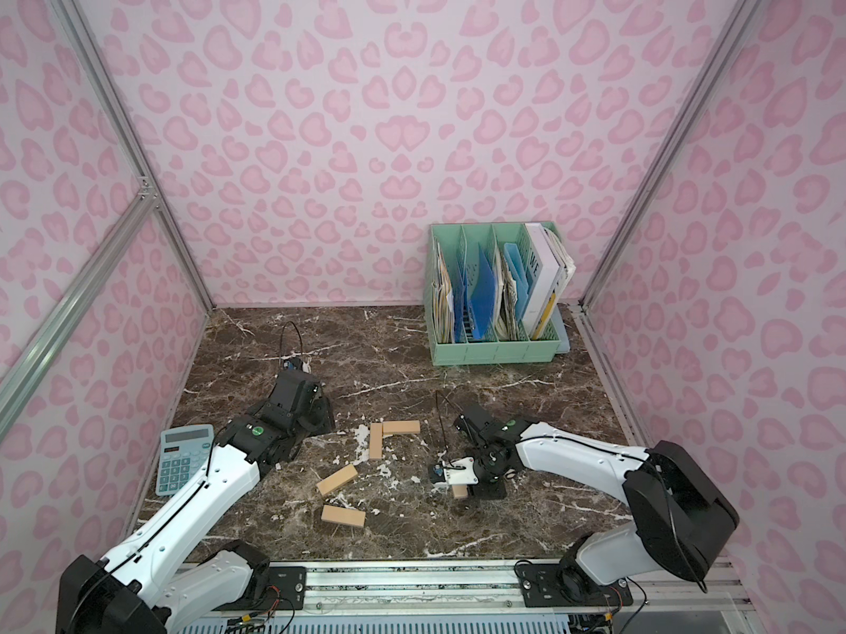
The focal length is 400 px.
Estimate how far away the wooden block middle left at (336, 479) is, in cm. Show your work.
Edges: (318, 490), (355, 468)
Actual span ≈ 9.2 cm
Span in pixels = √((355 − 318)² + (490 − 468)²) = 43 px
Depth = focal length × actual span / span in pixels = 400 × 9.2 / 43 = 85.6 cm
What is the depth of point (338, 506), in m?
0.85
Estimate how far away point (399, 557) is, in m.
0.79
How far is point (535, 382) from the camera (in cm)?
105.2
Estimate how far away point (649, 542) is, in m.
0.47
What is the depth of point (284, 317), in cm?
121.0
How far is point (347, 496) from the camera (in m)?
0.87
